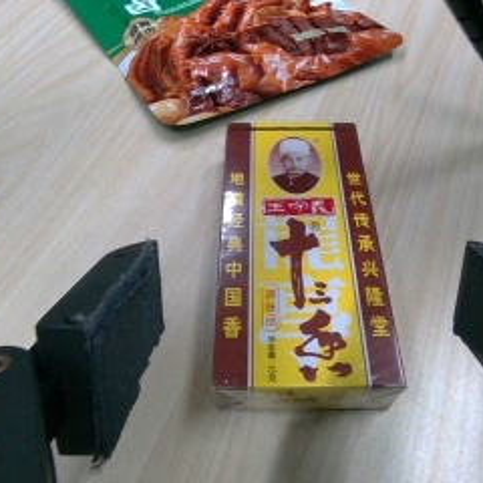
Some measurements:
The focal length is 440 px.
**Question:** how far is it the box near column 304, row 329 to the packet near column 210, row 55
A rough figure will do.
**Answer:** That's roughly 0.18m.

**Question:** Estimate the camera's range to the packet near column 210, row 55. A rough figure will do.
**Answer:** The camera is 0.25m from the packet near column 210, row 55.

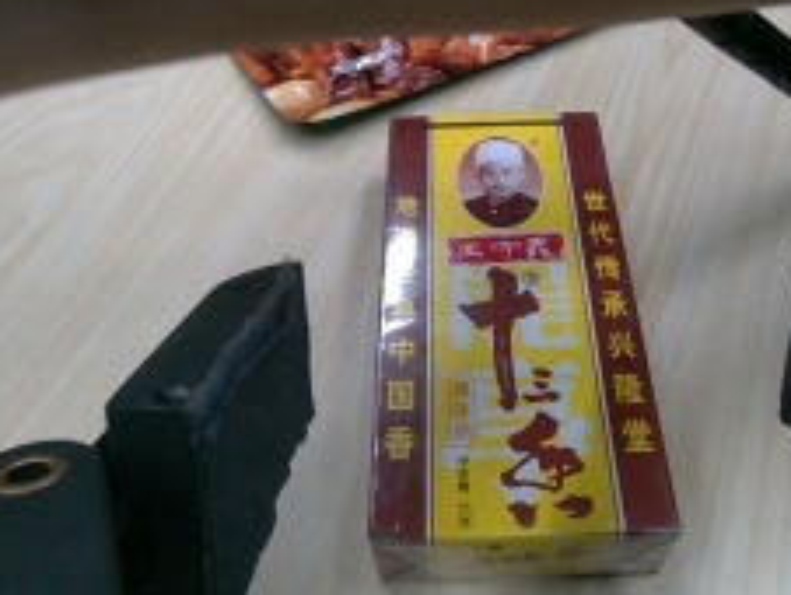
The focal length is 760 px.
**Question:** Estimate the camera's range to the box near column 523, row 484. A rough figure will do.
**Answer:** The camera is 0.14m from the box near column 523, row 484.

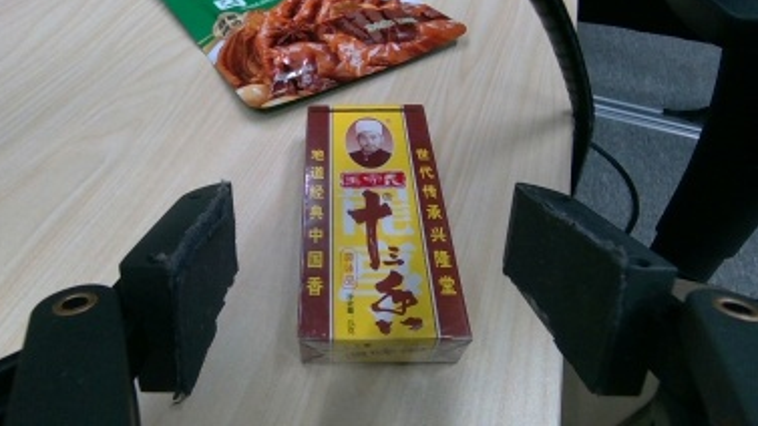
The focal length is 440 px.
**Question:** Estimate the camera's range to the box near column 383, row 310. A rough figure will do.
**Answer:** The camera is 0.15m from the box near column 383, row 310.

